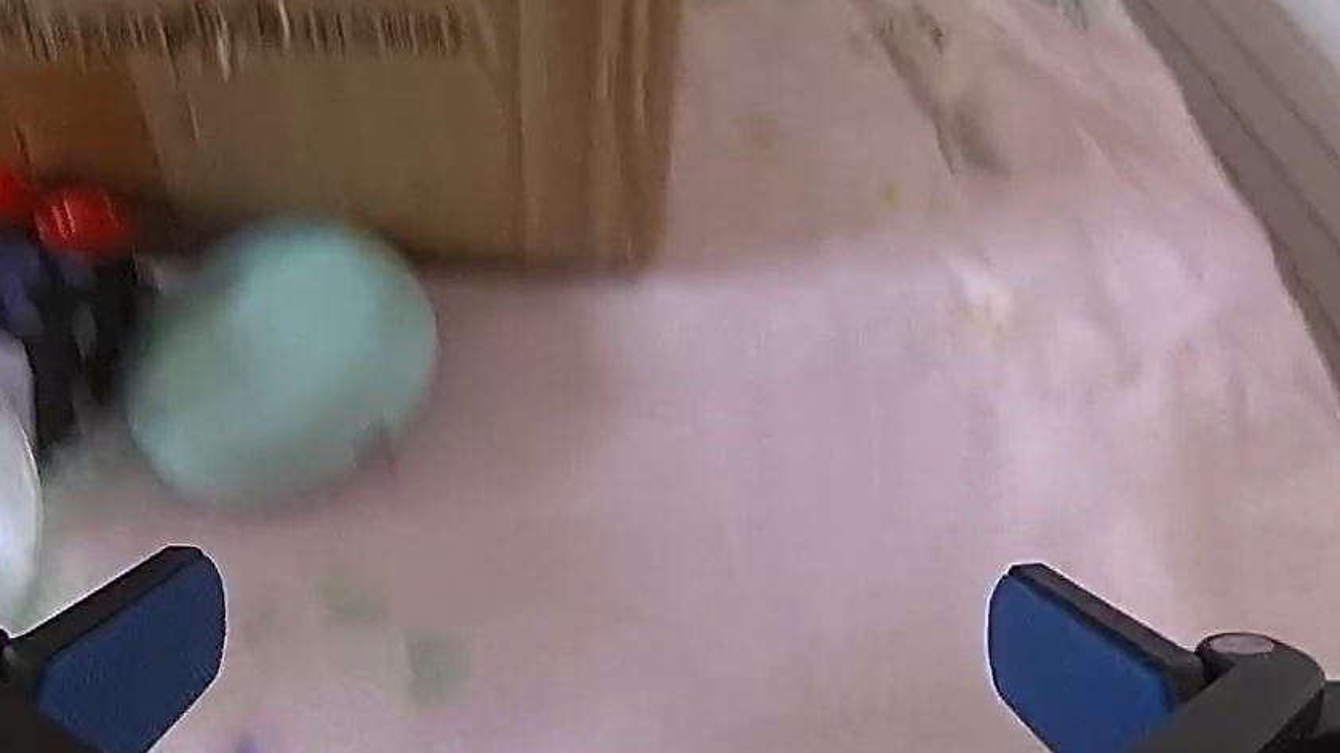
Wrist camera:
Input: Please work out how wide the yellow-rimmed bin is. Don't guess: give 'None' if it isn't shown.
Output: None
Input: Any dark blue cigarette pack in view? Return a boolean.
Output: False
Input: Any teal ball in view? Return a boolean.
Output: True
